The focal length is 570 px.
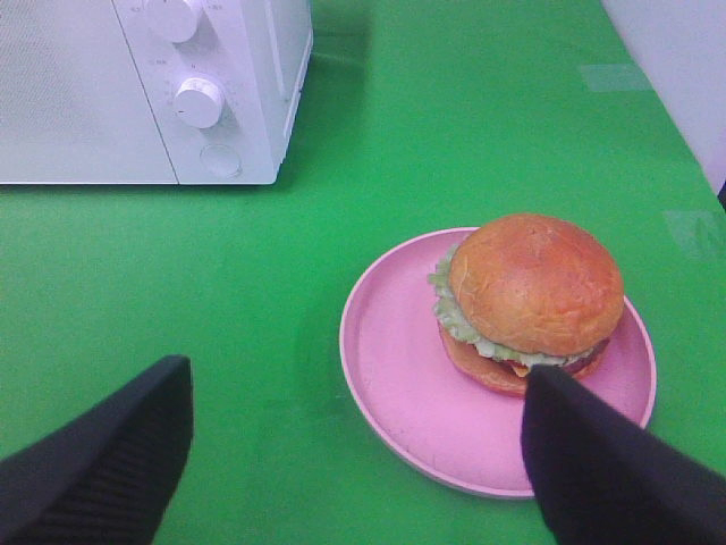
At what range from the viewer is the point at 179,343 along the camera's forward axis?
1.394 ft

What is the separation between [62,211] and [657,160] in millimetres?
560

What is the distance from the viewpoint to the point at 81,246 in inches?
19.60

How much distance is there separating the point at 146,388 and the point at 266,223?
41.7 centimetres

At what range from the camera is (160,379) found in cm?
9.9

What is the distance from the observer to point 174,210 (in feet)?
1.72

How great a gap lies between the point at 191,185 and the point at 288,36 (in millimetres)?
171

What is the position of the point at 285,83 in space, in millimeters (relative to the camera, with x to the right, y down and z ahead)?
(-74, -159, 538)

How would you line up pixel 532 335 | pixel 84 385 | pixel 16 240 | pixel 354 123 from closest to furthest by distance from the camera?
pixel 532 335, pixel 84 385, pixel 16 240, pixel 354 123

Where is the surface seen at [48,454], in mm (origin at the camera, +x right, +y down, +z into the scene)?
(-42, 27, 76)

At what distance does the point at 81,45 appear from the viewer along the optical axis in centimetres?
43.3

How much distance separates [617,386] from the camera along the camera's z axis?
0.38 metres

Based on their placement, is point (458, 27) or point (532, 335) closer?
point (532, 335)

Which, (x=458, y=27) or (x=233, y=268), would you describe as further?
(x=458, y=27)

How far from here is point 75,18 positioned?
418 mm

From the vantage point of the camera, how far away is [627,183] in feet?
1.72

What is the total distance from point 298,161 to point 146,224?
0.507 feet

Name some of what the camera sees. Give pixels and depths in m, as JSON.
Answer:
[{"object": "pink plate", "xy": [397, 376], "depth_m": 0.393}, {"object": "burger", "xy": [532, 298], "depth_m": 0.321}]
